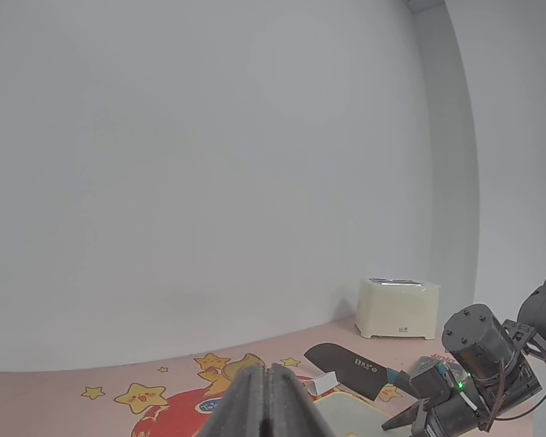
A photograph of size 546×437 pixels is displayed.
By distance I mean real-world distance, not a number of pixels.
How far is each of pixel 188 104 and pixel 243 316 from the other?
49.5 centimetres

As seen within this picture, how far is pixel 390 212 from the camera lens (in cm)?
109.5

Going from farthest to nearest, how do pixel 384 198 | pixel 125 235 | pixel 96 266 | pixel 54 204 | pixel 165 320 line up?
1. pixel 384 198
2. pixel 165 320
3. pixel 125 235
4. pixel 96 266
5. pixel 54 204

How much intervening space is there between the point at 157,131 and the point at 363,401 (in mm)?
623

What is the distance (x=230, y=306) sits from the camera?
570 millimetres

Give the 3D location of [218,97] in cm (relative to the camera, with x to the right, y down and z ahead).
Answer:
(-12.2, -27.8, 56.3)

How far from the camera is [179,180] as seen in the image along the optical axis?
503 mm

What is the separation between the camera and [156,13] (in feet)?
1.509

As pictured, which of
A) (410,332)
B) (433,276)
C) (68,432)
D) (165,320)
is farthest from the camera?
(433,276)

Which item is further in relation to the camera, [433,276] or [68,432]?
[433,276]

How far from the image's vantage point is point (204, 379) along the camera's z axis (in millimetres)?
410

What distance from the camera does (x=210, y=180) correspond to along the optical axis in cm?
54.9

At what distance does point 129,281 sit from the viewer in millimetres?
432

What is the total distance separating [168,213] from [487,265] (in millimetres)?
1475

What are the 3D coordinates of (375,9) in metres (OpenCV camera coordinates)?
(0.586, -1.172, 1.191)

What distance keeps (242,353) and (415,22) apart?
2.503 meters

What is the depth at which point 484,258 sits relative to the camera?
1131mm

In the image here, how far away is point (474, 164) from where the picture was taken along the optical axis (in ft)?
4.415

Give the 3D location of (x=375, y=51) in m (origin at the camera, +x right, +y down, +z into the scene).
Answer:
(0.500, -0.811, 1.106)

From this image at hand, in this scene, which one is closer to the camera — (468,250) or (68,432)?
(68,432)

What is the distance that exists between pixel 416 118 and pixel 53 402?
1.823 meters

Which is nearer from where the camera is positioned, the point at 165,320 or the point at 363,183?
the point at 165,320

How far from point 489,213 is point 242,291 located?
4.384 ft
